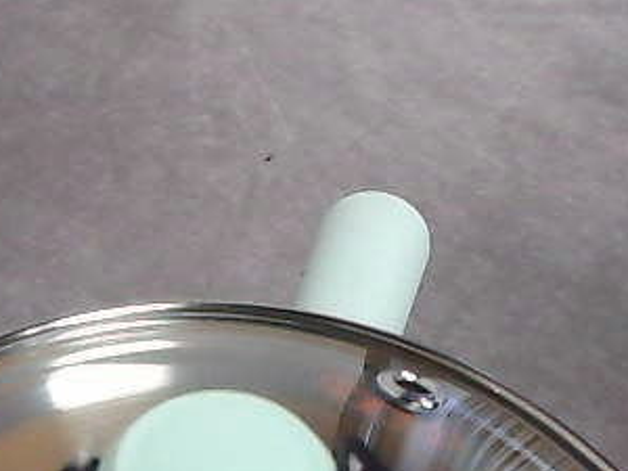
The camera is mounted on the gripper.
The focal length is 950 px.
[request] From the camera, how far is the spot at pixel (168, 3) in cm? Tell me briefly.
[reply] Maybe 62.9 centimeters.
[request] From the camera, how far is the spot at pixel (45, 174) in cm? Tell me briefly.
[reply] Maybe 46.8 centimeters.
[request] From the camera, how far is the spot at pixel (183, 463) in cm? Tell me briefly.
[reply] Maybe 10.6 centimeters.
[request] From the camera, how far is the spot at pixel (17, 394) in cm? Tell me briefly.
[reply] Maybe 16.5 centimeters.
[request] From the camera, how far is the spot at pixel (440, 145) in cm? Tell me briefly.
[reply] Maybe 52.7 centimeters.
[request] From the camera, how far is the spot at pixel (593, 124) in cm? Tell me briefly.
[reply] Maybe 55.8 centimeters.
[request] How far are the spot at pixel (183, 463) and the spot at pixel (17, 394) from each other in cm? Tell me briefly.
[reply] approx 7.0 centimeters
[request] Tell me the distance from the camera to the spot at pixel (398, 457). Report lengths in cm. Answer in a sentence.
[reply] The spot at pixel (398, 457) sits about 17.1 centimeters away.
